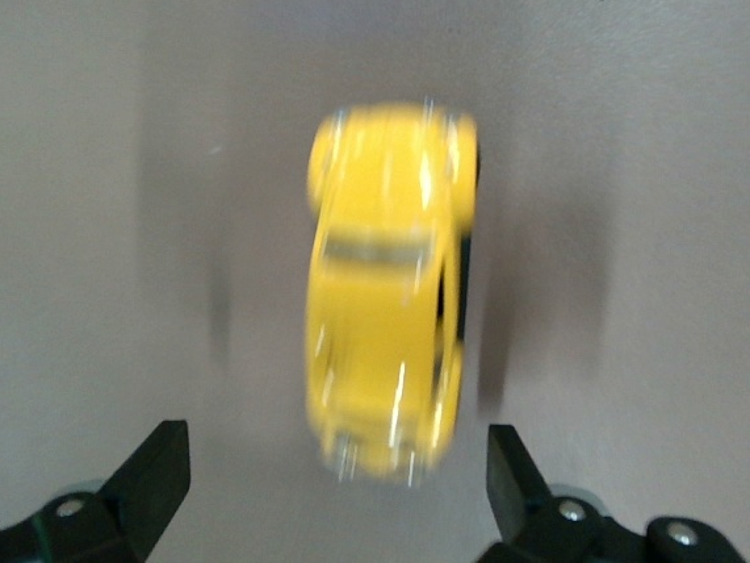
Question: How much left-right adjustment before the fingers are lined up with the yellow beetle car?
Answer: right 1.4 centimeters

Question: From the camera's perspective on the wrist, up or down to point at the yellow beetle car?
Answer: up

